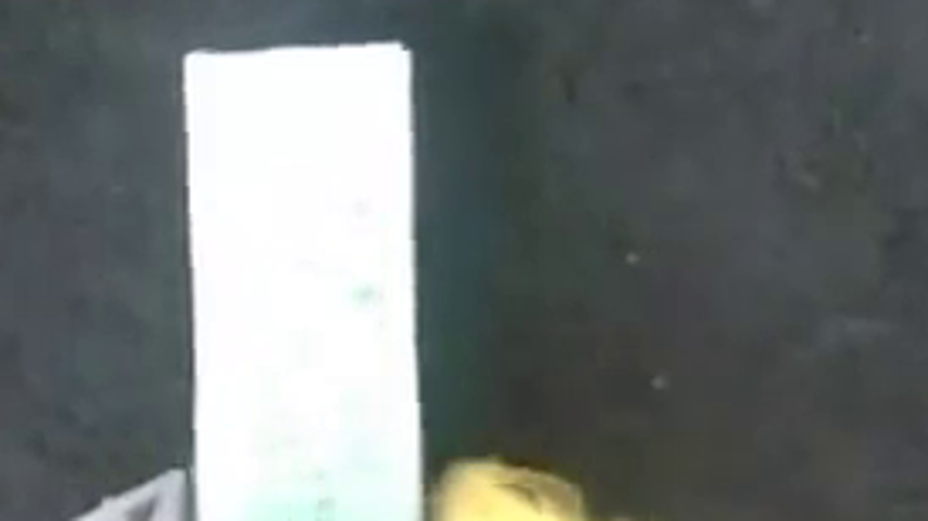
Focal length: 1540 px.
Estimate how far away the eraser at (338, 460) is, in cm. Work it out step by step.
Real span: about 1.7 cm
Edge pixels: (194, 462), (421, 460)
Span in the image = sqrt((421 - 194)^2 + (462 - 460)^2) = 227 px
Distance from the camera = focal length * real span / span in the image = 1540 * 1.7 / 227 = 11.5 cm
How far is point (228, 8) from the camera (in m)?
0.129
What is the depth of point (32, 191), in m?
0.129
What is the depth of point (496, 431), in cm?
13.1
